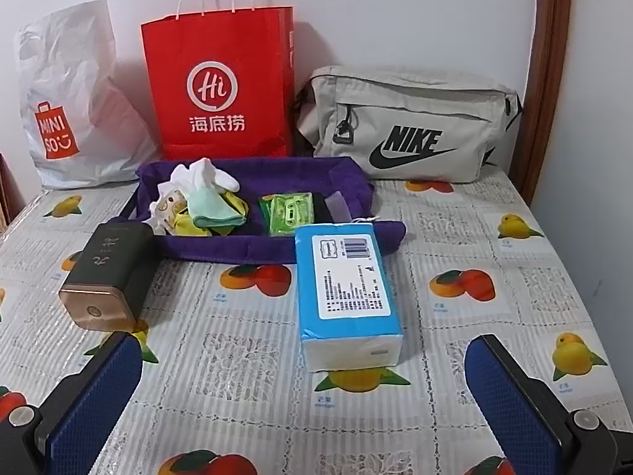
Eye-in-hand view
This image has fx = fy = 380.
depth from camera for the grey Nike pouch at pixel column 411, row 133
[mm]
~578 mm
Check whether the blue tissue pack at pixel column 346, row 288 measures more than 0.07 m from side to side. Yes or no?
yes
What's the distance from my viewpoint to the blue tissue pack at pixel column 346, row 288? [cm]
~35.2 cm
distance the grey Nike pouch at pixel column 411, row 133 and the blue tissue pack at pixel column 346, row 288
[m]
~0.331 m
